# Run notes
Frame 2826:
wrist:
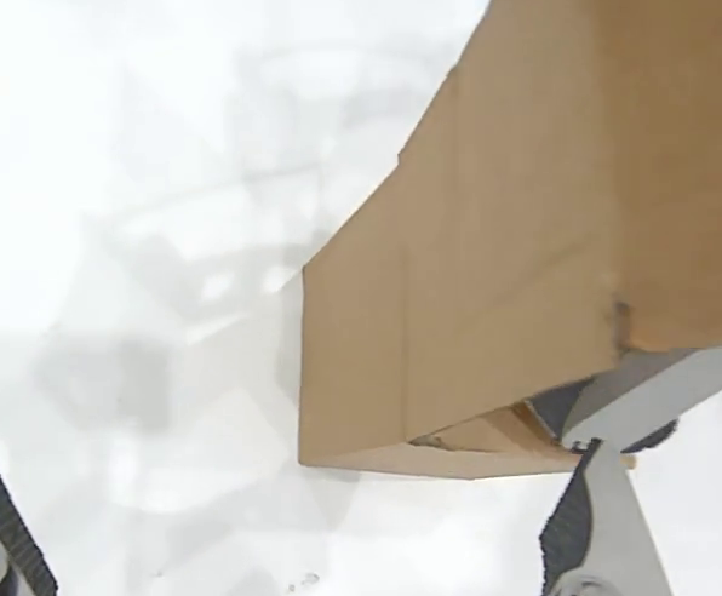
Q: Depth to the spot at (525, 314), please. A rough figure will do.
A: The distance from the camera to the spot at (525, 314) is 0.11 m.
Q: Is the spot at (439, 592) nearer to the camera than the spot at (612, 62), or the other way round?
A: Comparing the spot at (612, 62) with the spot at (439, 592), the nearer to the camera is the spot at (612, 62).
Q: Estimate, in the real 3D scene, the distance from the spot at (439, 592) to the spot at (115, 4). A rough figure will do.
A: The distance of the spot at (439, 592) from the spot at (115, 4) is about 0.27 m.
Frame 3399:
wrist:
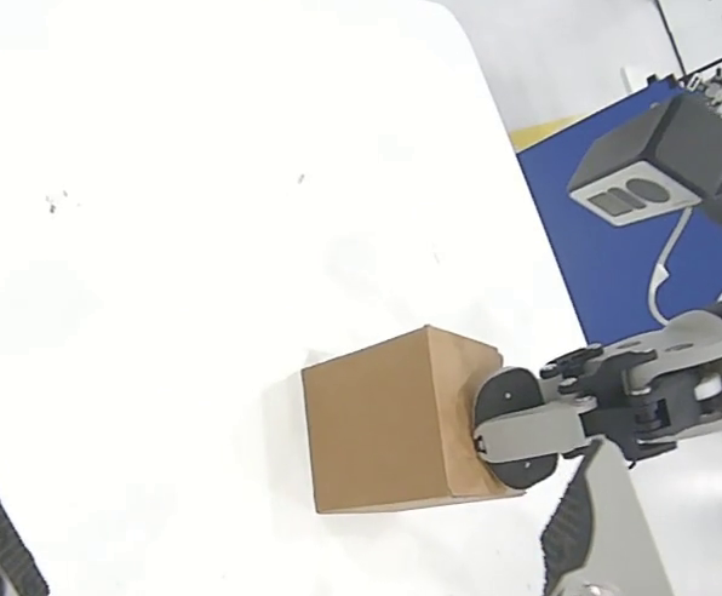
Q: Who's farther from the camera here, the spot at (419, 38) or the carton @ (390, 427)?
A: Of the spot at (419, 38) and the carton @ (390, 427), the one farther from the camera is the spot at (419, 38).
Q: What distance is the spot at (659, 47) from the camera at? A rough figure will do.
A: The distance between the lens and the spot at (659, 47) is 6.68 m.
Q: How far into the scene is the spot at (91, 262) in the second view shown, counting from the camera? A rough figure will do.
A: Measured from the camera, the spot at (91, 262) in the second view shown is 0.24 m away.
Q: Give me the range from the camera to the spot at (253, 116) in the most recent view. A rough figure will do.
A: The depth at the spot at (253, 116) in the most recent view is 0.37 m.
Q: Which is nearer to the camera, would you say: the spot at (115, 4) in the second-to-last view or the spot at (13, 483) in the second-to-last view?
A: Out of the spot at (115, 4) in the second-to-last view and the spot at (13, 483) in the second-to-last view, closest to the camera is the spot at (13, 483) in the second-to-last view.
